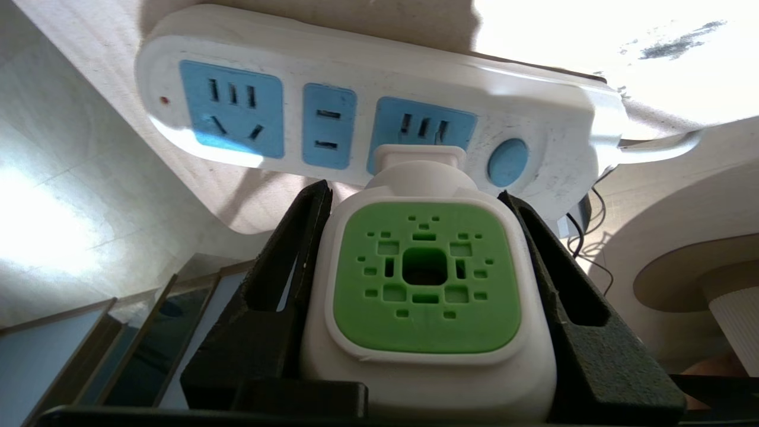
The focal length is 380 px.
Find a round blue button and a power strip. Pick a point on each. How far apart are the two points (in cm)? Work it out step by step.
Round blue button: pixel (508, 162), depth ≈ 15.1 cm
Power strip: pixel (367, 54), depth ≈ 13.7 cm
Difference in the image plane ≈ 6.6 cm
Depth difference = 15.1 − 13.7 = 1.4 cm
Straight-line distance = √(difference in the image plane² + depth difference²) = √(6.6² + 1.4²) = 6.7 cm
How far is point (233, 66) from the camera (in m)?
0.14
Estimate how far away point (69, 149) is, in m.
1.25
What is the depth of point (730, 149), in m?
0.96
